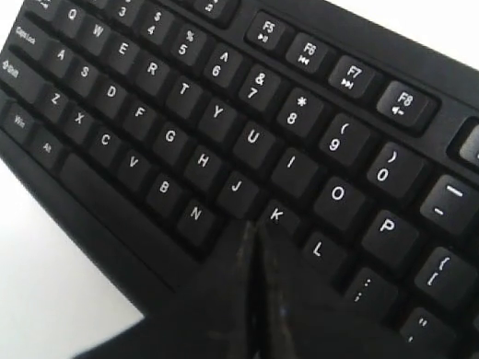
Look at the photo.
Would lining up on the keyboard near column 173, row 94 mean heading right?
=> no
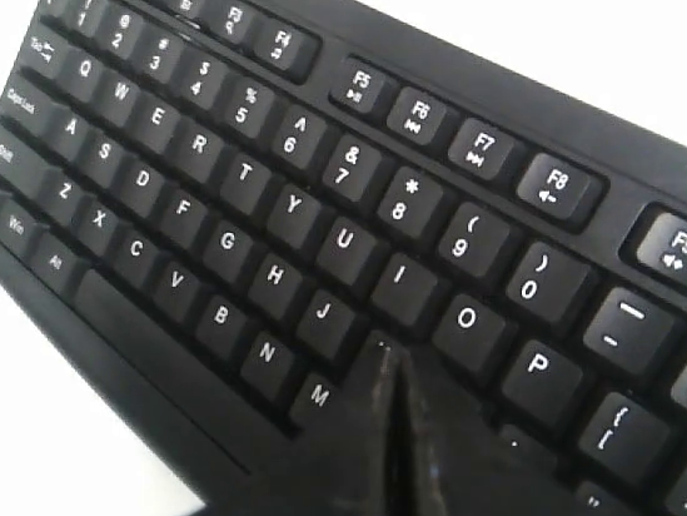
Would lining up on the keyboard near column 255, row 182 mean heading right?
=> no
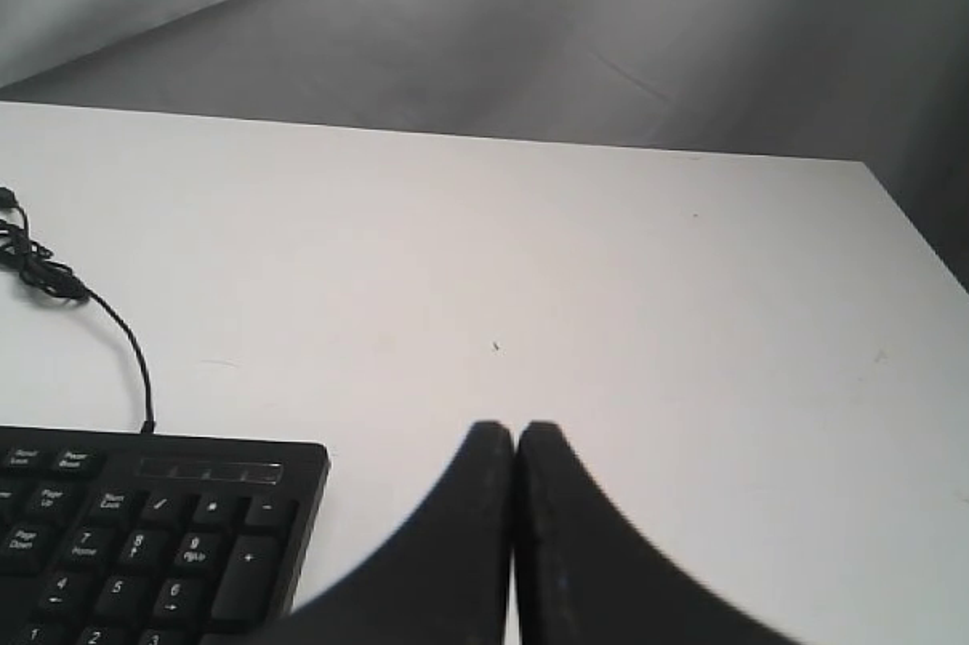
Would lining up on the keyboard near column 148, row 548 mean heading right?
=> no
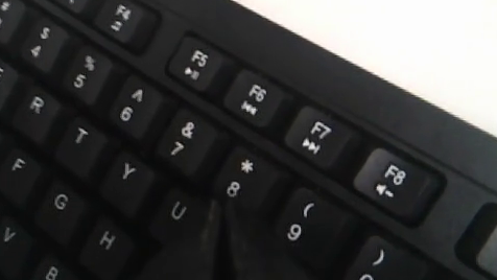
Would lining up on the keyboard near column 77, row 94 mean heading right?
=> no
